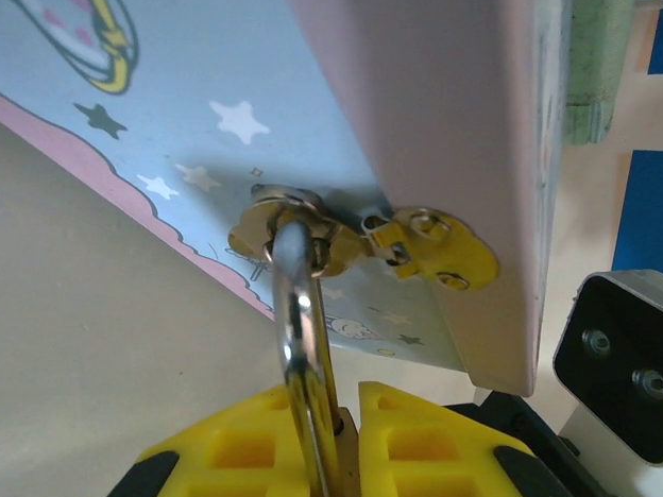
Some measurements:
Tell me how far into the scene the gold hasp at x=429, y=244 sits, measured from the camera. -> ~7.0 centimetres
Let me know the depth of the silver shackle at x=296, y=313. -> ~6.4 centimetres
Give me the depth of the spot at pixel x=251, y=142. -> ~6.2 centimetres
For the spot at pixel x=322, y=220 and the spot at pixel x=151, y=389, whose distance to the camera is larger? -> the spot at pixel x=151, y=389
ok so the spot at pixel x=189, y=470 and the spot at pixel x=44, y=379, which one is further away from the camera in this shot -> the spot at pixel x=44, y=379
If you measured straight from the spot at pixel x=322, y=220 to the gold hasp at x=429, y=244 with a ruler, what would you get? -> ~1.8 centimetres
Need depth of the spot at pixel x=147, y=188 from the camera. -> ~7.9 centimetres
